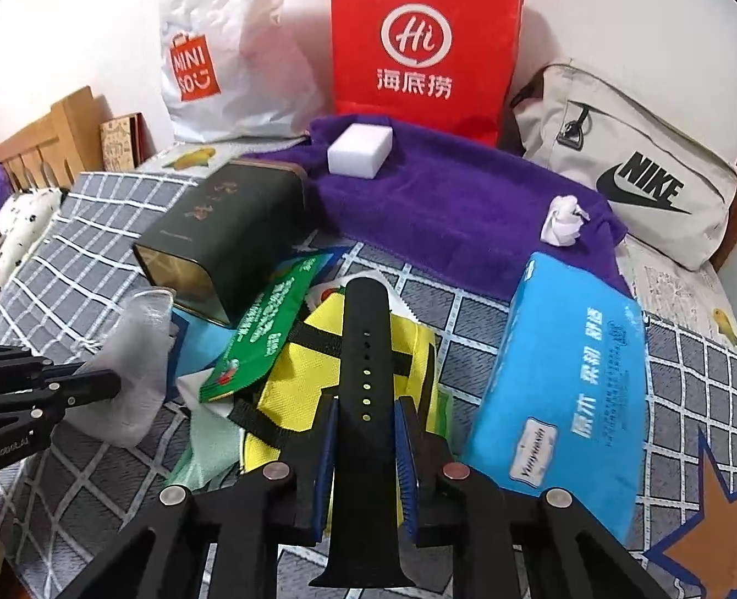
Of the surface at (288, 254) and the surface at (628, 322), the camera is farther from the surface at (288, 254).
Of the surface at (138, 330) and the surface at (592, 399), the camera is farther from the surface at (138, 330).
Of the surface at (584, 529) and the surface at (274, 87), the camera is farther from the surface at (274, 87).
